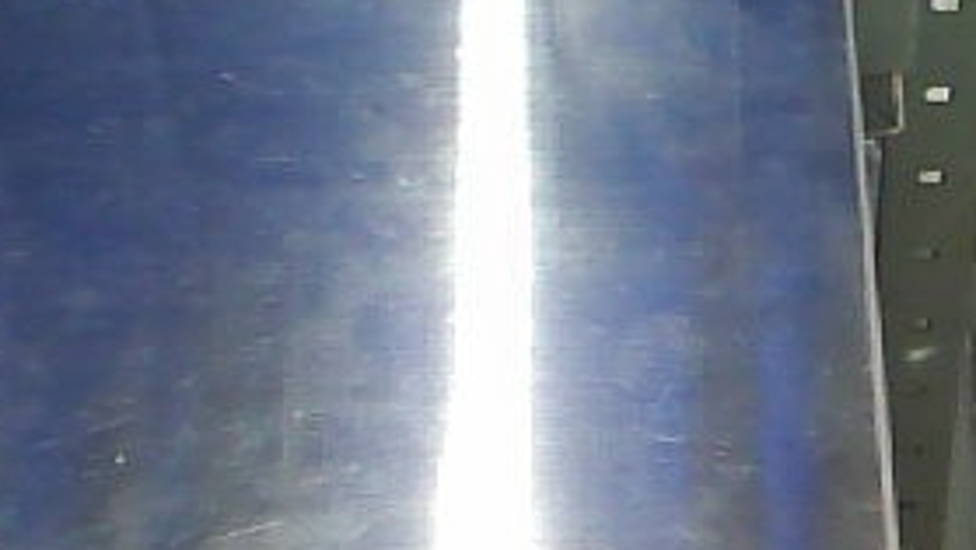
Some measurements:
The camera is 312 mm above the table.
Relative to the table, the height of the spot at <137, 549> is 0 mm.
